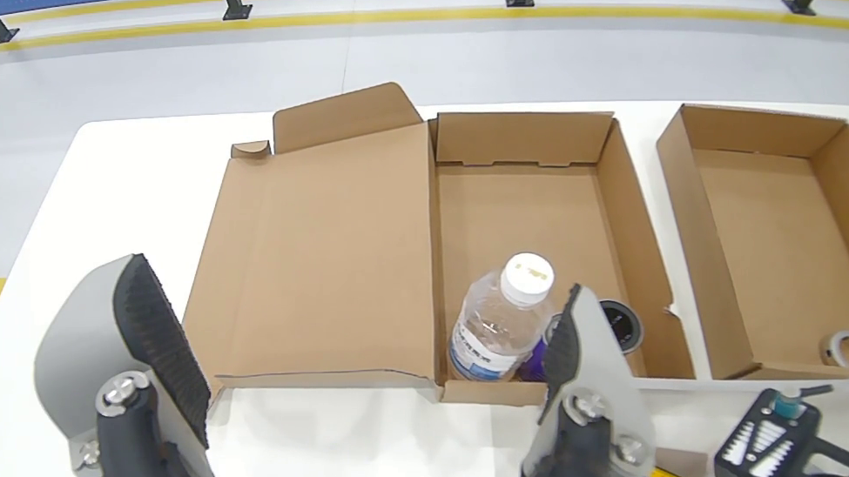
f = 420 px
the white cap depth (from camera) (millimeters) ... 262
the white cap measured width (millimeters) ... 30
